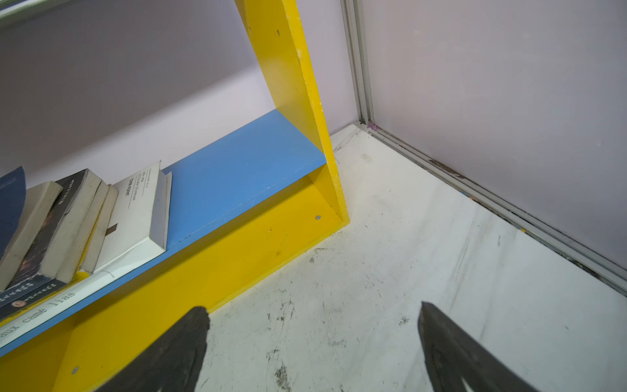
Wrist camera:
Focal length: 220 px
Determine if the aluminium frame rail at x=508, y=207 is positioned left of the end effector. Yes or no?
no

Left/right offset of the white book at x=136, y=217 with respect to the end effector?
left by 204 millimeters

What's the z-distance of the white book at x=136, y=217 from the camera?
263 millimeters

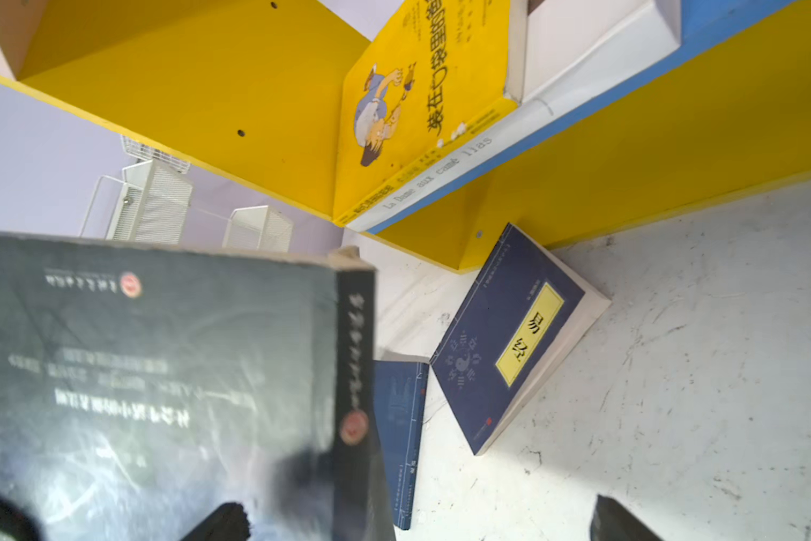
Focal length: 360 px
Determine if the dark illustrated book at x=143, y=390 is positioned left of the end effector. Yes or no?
yes

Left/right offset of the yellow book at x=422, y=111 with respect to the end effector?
right by 9 millimeters

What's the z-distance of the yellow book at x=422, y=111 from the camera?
240 millimeters

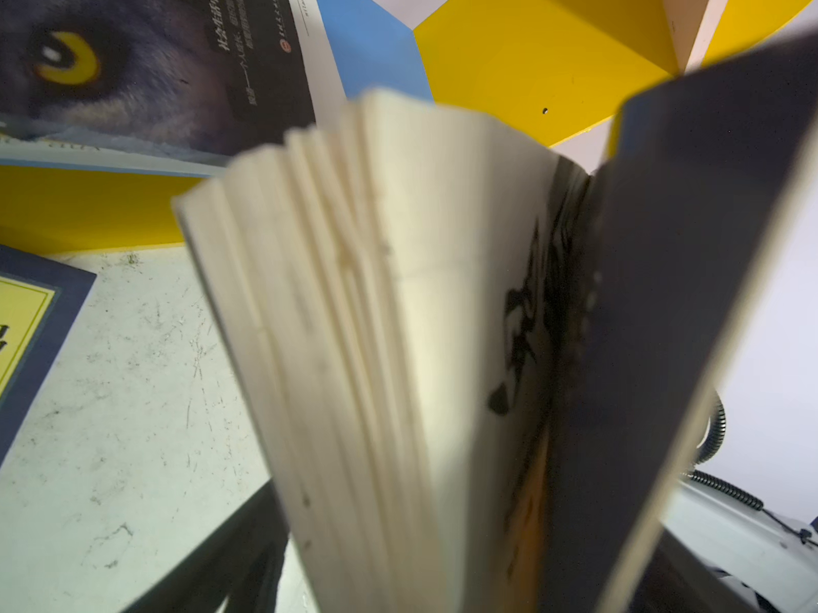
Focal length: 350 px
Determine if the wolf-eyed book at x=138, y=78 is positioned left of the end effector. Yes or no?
yes

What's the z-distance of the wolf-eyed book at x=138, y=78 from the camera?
128 millimeters

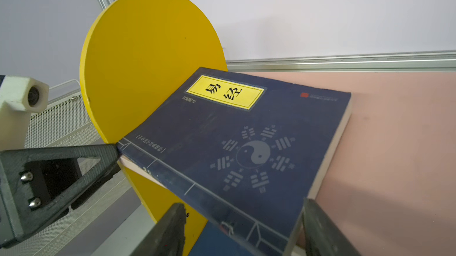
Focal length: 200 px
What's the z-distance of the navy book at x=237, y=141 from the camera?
152 millimeters

